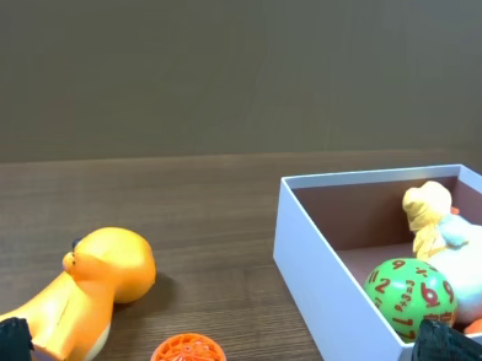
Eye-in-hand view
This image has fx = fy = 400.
How far forward is the box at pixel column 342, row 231, measured from the fingertips along where the gripper points in cm? -> 28 cm
Along the approach axis only, how far from the fingertips to the green ball in cm? -> 15 cm
so is the green ball left of the tool tip or what -> no
How far do I shift left or right to line up with the box in cm? -> right: 12 cm
